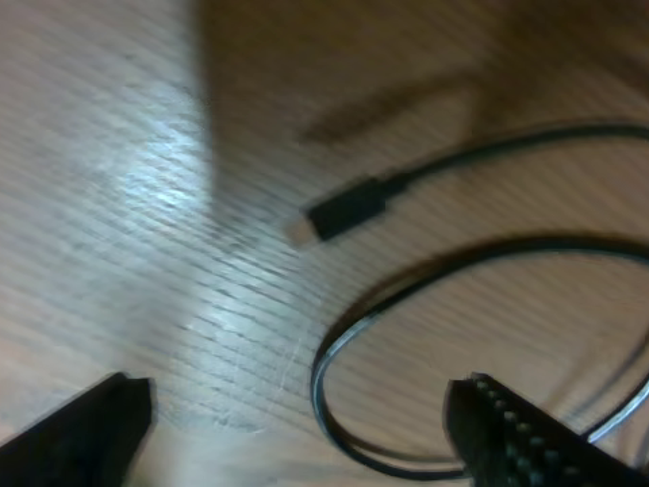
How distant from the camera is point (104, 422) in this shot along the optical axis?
7.8 cm

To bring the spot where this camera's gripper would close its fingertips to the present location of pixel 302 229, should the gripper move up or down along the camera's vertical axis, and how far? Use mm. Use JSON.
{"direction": "up", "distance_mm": 38}

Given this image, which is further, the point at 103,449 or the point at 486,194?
the point at 486,194

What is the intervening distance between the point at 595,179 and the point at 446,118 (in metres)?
0.050

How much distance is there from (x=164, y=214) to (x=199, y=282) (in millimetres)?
25

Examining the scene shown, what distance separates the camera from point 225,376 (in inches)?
6.31

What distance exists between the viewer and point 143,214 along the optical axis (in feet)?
0.410

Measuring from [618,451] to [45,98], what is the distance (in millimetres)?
255

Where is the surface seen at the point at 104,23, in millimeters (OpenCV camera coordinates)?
(-52, -52, 100)

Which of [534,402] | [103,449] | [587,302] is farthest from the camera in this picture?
[534,402]

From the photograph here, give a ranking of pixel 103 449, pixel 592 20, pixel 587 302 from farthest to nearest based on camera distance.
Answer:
pixel 587 302
pixel 592 20
pixel 103 449

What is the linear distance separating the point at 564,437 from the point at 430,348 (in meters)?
0.091

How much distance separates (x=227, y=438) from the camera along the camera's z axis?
0.178 metres

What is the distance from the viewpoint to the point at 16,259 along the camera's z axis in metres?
0.129

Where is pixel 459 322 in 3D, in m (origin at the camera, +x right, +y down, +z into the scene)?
(0.046, 0.027, 0.154)

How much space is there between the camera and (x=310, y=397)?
168 millimetres

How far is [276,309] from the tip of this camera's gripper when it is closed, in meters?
0.053

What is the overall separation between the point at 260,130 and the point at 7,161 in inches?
2.75

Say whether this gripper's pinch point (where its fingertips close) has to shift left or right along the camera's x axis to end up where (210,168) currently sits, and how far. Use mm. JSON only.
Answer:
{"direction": "left", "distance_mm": 26}

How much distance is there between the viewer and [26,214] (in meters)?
0.122

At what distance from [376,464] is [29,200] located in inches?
6.59

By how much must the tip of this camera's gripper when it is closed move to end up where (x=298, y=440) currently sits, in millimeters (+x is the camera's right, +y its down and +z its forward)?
(-5, 48, 86)

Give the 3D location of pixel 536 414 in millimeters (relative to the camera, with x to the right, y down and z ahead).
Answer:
(36, 29, 76)

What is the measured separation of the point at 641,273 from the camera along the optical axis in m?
0.149

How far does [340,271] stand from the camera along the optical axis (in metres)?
0.140

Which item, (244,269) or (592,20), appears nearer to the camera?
(592,20)

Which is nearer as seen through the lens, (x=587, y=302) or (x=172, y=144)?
(x=172, y=144)
